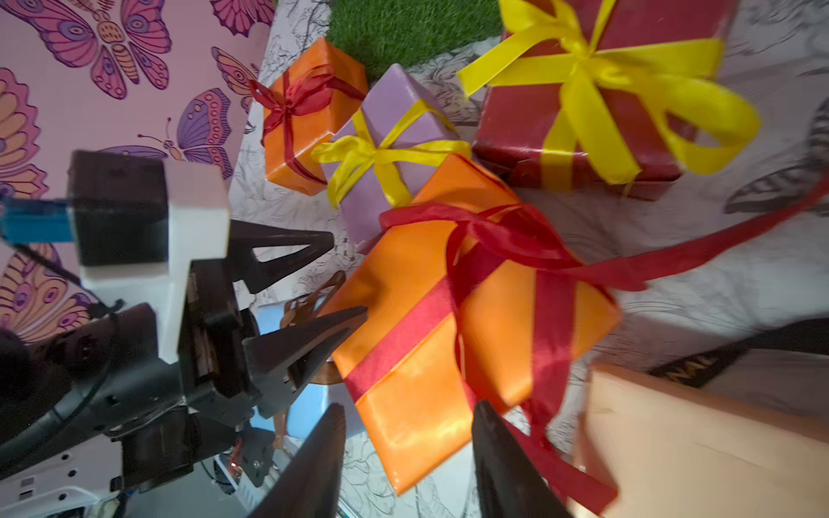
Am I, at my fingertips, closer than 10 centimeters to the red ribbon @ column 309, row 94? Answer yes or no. no
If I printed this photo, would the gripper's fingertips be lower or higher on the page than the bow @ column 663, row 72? lower
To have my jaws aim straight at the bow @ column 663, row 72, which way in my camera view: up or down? up
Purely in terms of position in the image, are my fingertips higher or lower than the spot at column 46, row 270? lower
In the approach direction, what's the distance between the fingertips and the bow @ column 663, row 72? 14 centimeters
